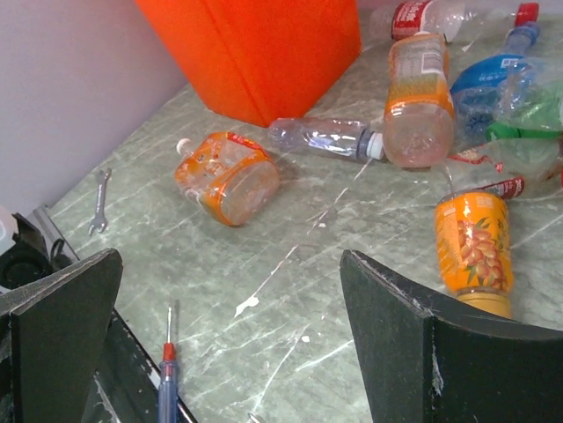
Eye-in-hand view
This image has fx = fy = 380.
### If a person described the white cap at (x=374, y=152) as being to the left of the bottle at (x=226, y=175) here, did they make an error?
yes

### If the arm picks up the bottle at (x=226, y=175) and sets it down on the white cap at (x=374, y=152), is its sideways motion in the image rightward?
yes

